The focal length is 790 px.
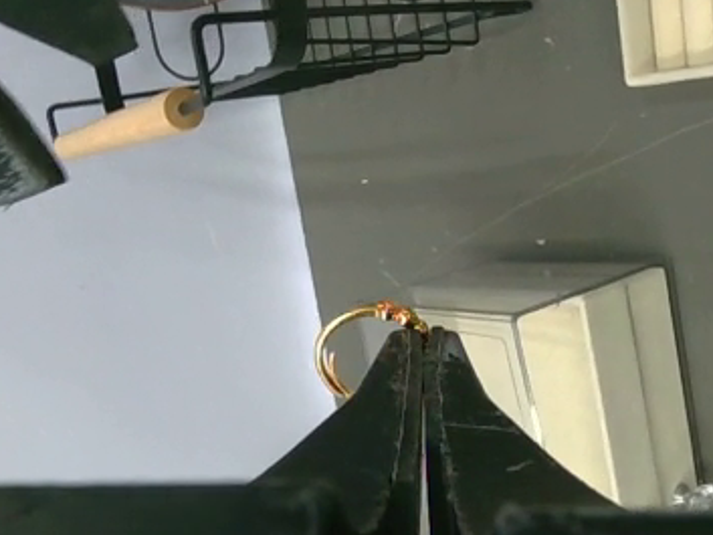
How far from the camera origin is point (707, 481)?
38.8cm

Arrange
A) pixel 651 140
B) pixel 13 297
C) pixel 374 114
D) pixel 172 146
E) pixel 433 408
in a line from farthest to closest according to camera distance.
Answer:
pixel 172 146, pixel 13 297, pixel 374 114, pixel 651 140, pixel 433 408

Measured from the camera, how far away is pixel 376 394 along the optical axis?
0.357ft

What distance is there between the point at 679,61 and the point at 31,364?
52.0 centimetres

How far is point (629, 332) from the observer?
1.174 ft

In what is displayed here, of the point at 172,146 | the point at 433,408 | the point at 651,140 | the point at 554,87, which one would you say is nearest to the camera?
the point at 433,408

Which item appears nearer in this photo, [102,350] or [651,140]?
[651,140]

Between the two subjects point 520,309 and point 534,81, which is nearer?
point 520,309

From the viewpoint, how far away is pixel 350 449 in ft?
0.295

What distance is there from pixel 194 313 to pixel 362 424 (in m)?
0.613

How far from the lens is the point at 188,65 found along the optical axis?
2.101ft

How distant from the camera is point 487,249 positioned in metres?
0.494

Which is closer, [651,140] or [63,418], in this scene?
[651,140]

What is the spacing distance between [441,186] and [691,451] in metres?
0.229

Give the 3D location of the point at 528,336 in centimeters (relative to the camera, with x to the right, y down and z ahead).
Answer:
(7.2, 2.9, 32.7)

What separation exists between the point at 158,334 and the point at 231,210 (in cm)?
12.3

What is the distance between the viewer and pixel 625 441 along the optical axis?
354mm

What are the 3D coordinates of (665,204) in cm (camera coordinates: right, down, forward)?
(14.9, -3.0, 37.0)

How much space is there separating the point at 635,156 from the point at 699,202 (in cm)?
4.2

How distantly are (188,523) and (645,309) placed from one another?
359 mm

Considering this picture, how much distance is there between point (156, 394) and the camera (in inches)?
26.88

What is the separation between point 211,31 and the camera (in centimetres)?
66.5

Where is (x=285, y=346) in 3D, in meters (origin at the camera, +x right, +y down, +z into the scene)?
(-0.064, 0.073, 0.741)
